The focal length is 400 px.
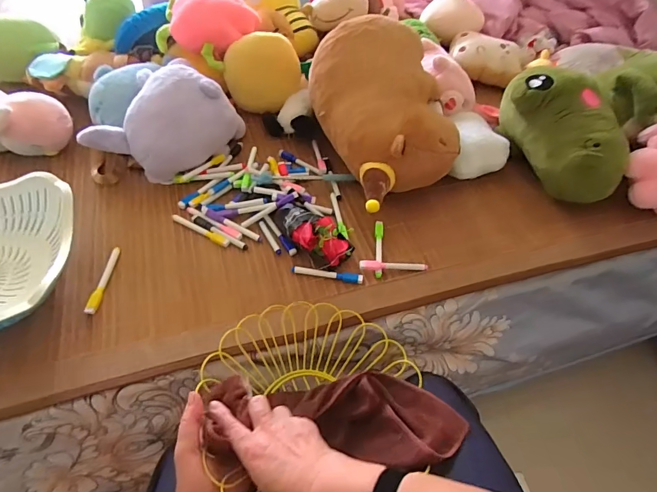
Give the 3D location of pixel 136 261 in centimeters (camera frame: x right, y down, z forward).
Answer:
(-30.0, 2.4, 62.5)

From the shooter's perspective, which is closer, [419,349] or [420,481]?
[420,481]

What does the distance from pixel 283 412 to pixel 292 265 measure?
0.797ft

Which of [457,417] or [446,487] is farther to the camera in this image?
[457,417]

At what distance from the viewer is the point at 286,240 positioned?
0.66 m

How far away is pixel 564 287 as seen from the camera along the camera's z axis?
684 millimetres

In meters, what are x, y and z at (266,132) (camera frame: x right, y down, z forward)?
(-0.133, -0.245, 0.859)

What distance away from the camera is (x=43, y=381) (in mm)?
502

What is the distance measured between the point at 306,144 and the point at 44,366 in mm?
577

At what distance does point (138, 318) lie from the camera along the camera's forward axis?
56.8 centimetres

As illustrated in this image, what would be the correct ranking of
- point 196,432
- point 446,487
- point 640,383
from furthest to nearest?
point 640,383, point 196,432, point 446,487

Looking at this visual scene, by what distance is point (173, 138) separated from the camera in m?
0.70

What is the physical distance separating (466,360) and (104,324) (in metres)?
0.57

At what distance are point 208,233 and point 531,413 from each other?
4.769ft

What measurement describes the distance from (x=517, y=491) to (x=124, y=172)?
78.8cm

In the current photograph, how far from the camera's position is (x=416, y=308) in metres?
0.62

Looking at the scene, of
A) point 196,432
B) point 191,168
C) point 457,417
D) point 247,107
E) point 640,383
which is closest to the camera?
point 196,432

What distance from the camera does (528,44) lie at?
1065mm

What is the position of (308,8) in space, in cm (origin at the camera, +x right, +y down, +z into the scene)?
(-4.8, -58.0, 97.7)

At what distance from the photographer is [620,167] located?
2.353 feet

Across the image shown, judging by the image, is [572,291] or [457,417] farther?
[572,291]

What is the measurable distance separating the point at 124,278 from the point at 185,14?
1.713 ft

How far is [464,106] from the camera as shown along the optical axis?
2.838 ft
